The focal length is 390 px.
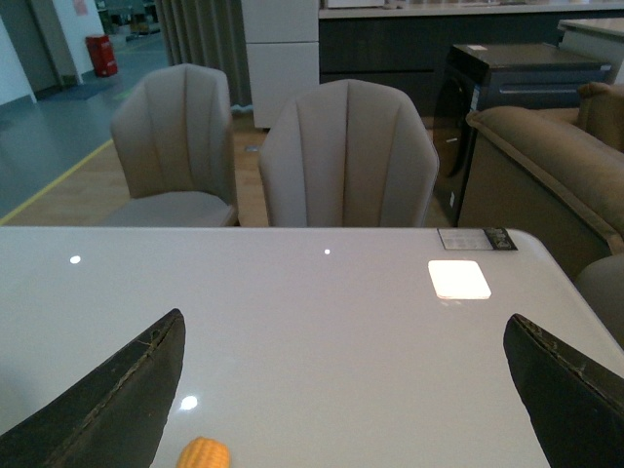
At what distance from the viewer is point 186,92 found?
1.352 meters

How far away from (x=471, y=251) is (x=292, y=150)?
53.2 cm

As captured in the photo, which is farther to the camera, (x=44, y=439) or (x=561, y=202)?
(x=561, y=202)

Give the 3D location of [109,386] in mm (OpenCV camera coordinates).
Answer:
(-37, 27, 71)

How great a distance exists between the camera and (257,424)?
447 mm

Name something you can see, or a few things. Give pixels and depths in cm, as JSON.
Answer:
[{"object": "label", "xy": [476, 240], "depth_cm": 76.8}]

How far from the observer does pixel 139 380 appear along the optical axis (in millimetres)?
77

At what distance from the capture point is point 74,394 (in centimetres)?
6.9

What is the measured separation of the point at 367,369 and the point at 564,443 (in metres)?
0.461

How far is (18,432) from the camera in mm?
61

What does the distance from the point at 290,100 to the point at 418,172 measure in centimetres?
39.2

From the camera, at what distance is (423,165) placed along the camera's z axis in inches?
40.15

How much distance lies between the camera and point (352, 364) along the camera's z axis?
52.8 cm

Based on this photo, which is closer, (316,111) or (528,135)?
(316,111)

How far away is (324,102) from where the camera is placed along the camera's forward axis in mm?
1031

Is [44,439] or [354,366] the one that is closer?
[44,439]

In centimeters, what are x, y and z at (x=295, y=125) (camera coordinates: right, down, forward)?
(-4.3, -30.2, 103.3)

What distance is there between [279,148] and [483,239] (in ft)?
1.791
